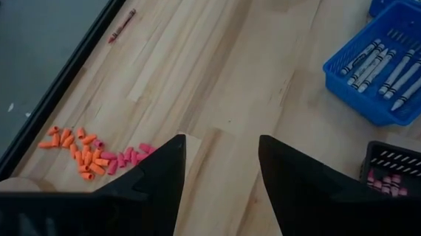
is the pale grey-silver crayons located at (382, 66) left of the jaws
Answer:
Nope.
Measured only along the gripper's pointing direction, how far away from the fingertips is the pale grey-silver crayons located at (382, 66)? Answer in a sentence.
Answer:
Along where the gripper points, the separation between its tips and the pale grey-silver crayons located at (382, 66) is 24.5 centimeters.
